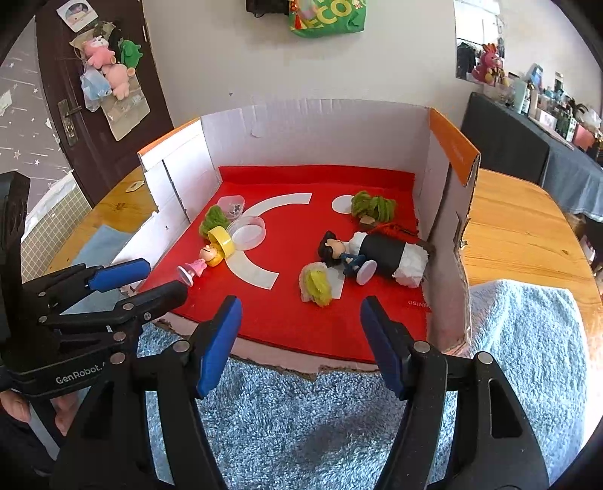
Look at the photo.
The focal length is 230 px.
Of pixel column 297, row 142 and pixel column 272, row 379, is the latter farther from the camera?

Nope.

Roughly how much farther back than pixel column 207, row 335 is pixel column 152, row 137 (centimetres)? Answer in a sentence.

The depth offset of pixel column 152, row 137 relative to pixel column 207, row 335 is 111.2 cm.

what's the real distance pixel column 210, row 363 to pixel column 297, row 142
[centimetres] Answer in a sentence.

Measured in 3D, the distance from pixel column 210, row 363 to pixel column 297, row 142 is 24.5 cm.

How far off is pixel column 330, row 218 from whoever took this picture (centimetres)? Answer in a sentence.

The depth of pixel column 330, row 218 is 24.1 cm.

